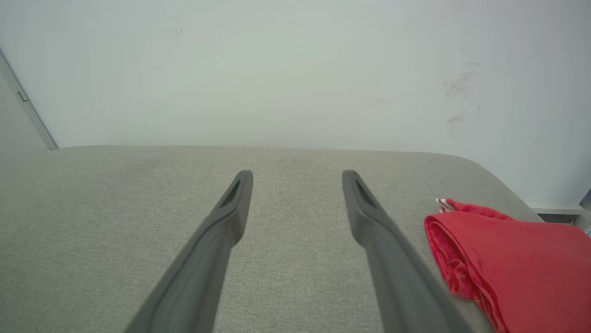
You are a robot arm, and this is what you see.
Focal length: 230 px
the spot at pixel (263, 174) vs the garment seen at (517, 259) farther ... The spot at pixel (263, 174)
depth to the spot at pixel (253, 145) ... 72.7 cm
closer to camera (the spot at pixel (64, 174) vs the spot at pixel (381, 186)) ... The spot at pixel (381, 186)
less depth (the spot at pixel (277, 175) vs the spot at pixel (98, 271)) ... The spot at pixel (98, 271)
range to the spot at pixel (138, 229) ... 30.4 cm
